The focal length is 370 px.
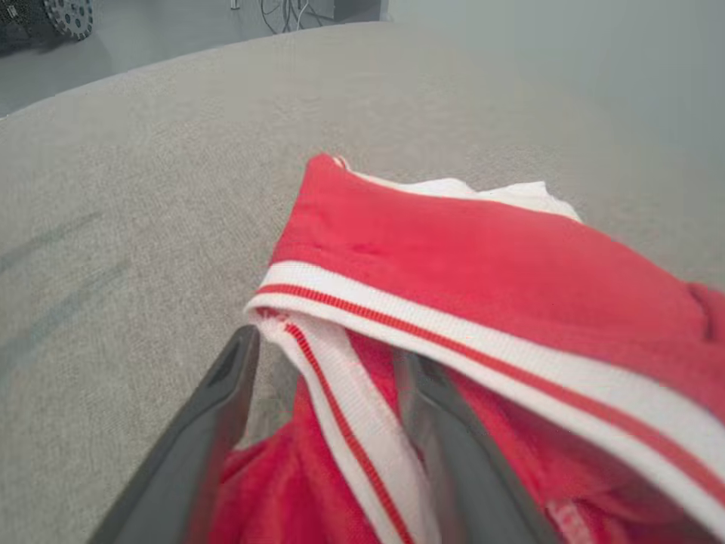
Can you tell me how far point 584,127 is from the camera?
0.875 feet

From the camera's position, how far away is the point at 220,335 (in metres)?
0.15

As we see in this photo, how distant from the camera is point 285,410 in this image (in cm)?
12.5

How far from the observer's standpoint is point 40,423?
13.2 centimetres

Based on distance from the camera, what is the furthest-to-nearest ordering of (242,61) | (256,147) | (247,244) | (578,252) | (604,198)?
(242,61), (256,147), (604,198), (247,244), (578,252)

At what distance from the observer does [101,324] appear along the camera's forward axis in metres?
0.16

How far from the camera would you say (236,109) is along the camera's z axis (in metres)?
0.29

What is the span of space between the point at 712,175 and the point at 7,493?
38.0 cm

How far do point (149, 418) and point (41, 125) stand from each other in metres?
0.31

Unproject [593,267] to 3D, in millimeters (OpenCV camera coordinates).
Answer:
(72, -1, 124)

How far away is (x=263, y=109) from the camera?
286 millimetres

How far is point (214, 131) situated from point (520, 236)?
0.23 meters

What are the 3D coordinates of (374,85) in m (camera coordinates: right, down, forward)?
(0.008, -0.148, 0.310)

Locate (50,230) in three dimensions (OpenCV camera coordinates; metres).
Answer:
(-0.189, -0.026, 0.208)

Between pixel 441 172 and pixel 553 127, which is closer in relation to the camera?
pixel 441 172

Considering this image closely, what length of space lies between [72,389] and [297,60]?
0.33m

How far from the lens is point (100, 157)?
0.837 feet

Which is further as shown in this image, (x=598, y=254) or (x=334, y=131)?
(x=334, y=131)

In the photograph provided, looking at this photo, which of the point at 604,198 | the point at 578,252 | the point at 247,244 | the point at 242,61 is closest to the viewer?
the point at 578,252

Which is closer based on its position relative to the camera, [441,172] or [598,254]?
[598,254]

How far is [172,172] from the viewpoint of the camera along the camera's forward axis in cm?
23.5

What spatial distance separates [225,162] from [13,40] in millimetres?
2069

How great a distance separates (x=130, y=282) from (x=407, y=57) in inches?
12.03
